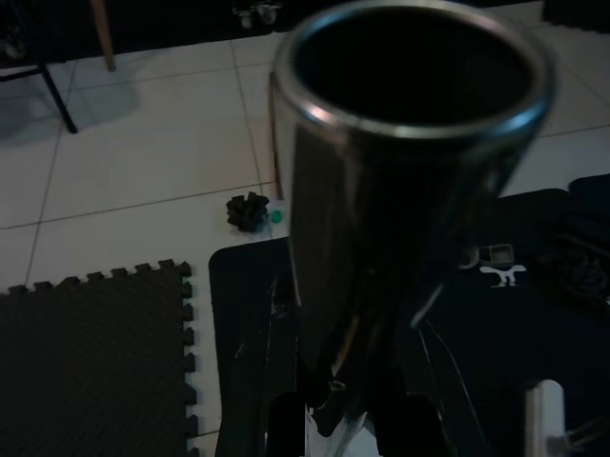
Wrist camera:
Prompt: Tell me how much more distant the point at <82, 357> is than the shiny tube seen at <400, 162>.
A. 0.707 metres
B. 0.365 metres
C. 1.369 metres
D. 0.189 metres
Response: A.

Prompt: Figure out whether the point at <60, 180> or the point at <180, 335> is nearer the camera.
A. the point at <60, 180>
B. the point at <180, 335>
Response: B.

Prompt: What is the distance between the camera and the point at <50, 265>?
A. 0.886 metres
B. 1.737 metres
C. 3.404 metres
D. 6.672 metres
Response: A.

Prompt: Checking: how far is the point at <579, 219> from my camera right now?
A. 0.894 metres
B. 1.540 metres
Response: A.

Prompt: which is nearer, the point at <72, 267> or the point at <434, 382>
A. the point at <72, 267>
B. the point at <434, 382>
Response: B.

Prompt: How much distance lies between the point at <579, 219> and the point at <60, 180>, point to point?
A. 1.320 metres
B. 2.547 metres
Response: A.

Prompt: Using depth, how far is the shiny tube seen at <400, 162> from the point at <50, 265>?
A. 0.516 metres
B. 1.491 metres
C. 1.047 metres
D. 0.735 metres
Response: C.

